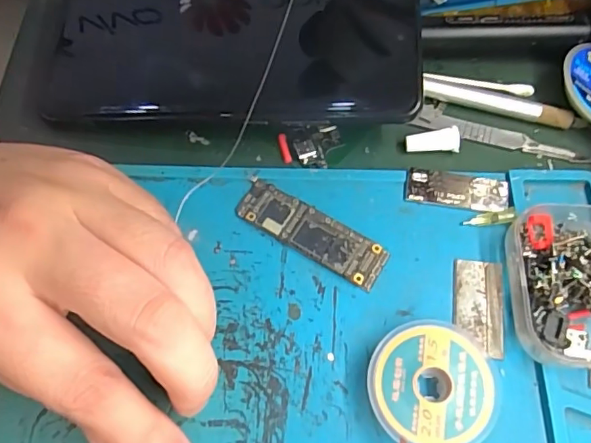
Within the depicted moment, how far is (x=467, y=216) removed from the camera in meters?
0.22

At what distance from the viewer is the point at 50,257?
147mm

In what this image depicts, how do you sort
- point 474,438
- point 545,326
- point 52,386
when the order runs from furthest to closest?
point 545,326 > point 474,438 > point 52,386

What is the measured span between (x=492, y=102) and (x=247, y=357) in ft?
0.53

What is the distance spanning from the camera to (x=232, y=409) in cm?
18.6

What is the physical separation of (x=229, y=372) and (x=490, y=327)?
102 millimetres

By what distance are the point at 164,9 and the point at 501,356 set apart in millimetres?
224

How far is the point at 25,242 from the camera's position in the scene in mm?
148

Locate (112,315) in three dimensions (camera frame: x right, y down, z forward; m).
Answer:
(-0.051, 0.026, 0.145)

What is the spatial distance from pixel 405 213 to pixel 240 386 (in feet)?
0.32

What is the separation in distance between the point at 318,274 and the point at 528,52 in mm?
152

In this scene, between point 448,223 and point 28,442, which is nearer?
point 28,442

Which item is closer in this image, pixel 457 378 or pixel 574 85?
pixel 457 378

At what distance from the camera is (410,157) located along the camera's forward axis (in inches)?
9.19

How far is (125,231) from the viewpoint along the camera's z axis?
0.16 m

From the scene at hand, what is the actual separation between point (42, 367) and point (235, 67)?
0.608ft

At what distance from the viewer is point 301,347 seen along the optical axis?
0.640 feet

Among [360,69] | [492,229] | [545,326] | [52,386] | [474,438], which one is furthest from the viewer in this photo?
[360,69]

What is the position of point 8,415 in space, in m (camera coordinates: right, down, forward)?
(-0.102, 0.069, 0.184)

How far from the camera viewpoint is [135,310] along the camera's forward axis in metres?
0.15

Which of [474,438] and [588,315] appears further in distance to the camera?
[588,315]

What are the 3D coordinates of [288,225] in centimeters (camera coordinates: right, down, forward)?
(-0.3, 0.2, 21.1)

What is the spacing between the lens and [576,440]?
0.18m
